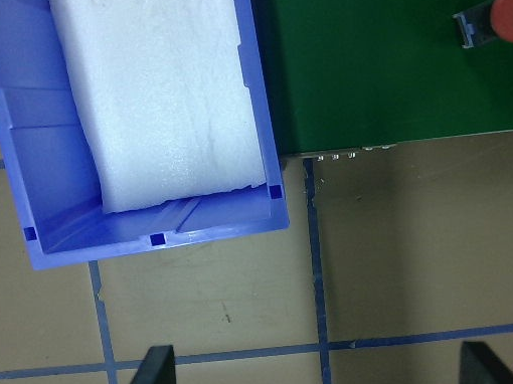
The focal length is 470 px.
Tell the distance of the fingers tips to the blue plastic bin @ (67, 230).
29.9 centimetres
